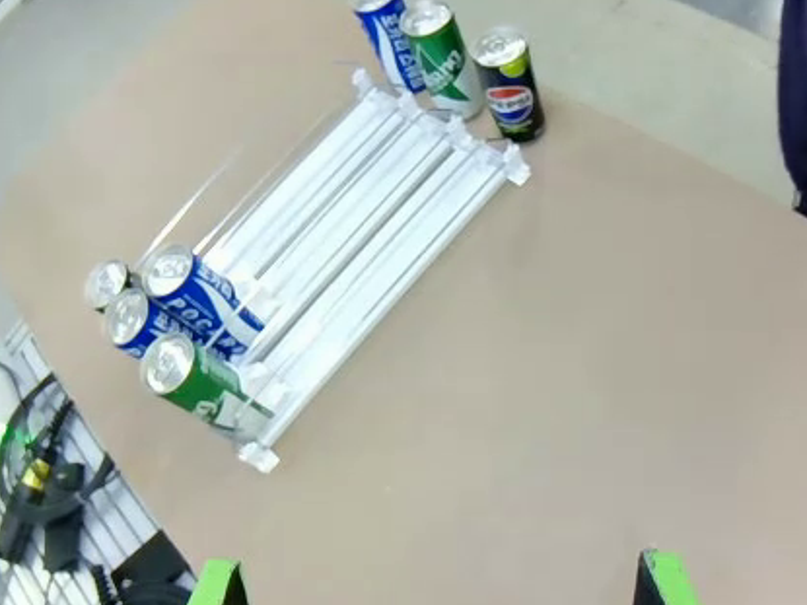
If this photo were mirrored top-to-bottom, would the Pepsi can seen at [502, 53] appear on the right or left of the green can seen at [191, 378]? right
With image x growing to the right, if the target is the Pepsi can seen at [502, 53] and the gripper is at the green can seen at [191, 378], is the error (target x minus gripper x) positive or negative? positive
